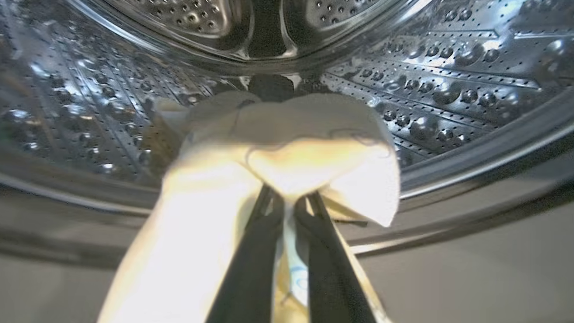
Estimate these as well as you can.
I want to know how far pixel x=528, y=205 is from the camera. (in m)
Around 0.123 metres.

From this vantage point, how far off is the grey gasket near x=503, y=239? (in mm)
About 126 millimetres.

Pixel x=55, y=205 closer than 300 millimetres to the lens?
Yes

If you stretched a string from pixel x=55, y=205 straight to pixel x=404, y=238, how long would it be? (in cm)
My estimate is 17.7 centimetres.

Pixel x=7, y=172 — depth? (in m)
Roughly 0.130 metres.

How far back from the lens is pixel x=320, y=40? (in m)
0.347 metres.

